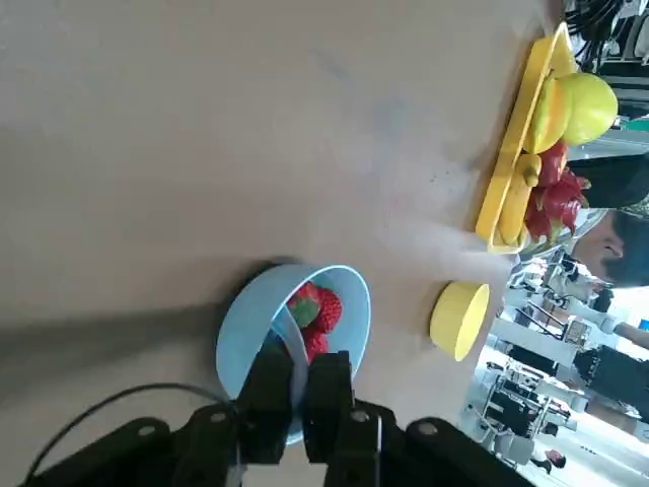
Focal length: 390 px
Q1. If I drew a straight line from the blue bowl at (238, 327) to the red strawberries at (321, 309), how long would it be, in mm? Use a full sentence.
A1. The direct distance between the blue bowl at (238, 327) and the red strawberries at (321, 309) works out to 65 mm.

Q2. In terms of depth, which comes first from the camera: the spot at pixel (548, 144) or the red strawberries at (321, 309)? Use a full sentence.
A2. Looking at the spot at pixel (548, 144) and the red strawberries at (321, 309), the camera sits closer to the red strawberries at (321, 309).

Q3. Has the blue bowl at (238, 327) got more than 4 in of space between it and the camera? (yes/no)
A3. yes

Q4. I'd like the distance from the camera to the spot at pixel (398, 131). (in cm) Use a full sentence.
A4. From where the picture was taken, the spot at pixel (398, 131) is about 34.0 cm away.

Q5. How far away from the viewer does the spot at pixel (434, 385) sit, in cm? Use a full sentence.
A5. The distance between the lens and the spot at pixel (434, 385) is 68.5 cm.

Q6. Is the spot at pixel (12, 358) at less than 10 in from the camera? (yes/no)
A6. yes

